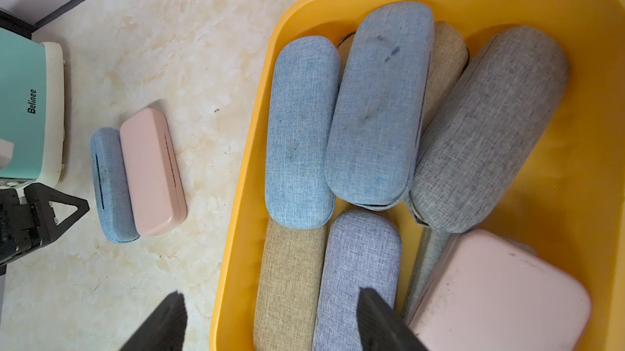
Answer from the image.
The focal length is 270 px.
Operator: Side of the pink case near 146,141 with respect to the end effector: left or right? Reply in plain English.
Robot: With the gripper as reference, the pink case near 146,141 sits to the left.
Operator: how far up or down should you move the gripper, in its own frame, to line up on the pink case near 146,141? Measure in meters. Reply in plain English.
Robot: The up/down move of the end effector in its own frame that lines it up with the pink case near 146,141 is 0.070 meters down.
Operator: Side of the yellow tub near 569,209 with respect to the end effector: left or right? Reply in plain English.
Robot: With the gripper as reference, the yellow tub near 569,209 sits to the right.
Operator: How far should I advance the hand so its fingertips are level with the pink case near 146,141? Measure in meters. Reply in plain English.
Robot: The remaining forward travel before the fingers are even with the pink case near 146,141 is 0.290 meters.
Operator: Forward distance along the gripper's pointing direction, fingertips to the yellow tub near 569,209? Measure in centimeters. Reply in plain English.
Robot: Moving straight along its axis, the tool tip reaches the level of the yellow tub near 569,209 after 9.2 centimeters.
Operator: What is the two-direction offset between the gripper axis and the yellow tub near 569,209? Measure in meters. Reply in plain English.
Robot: To line the gripper up with the yellow tub near 569,209 in its own frame, it should move 0.205 meters to the right and 0.029 meters down.
